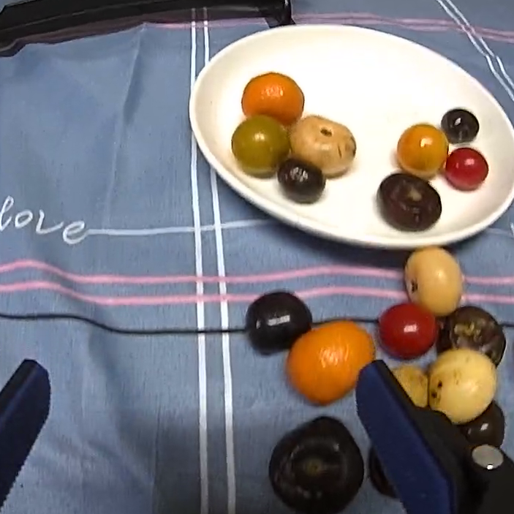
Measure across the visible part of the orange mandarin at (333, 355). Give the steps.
Real size ~ 4.4 cm
Opposite edges: (297, 392), (362, 326)
Apparent size = sqrt((362 - 297)**2 + (392 - 326)**2) = 93 px
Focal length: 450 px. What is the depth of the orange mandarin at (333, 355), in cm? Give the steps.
Distance from the camera = focal length * real size / apparent size = 450 * 4.4 / 93 = 21.3 cm
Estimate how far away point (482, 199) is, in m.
0.269
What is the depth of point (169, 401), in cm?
22.6
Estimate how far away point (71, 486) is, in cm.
19.8
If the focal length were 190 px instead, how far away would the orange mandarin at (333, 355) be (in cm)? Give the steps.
Distance from the camera = focal length * real size / apparent size = 190 * 4.4 / 93 = 9.0 cm
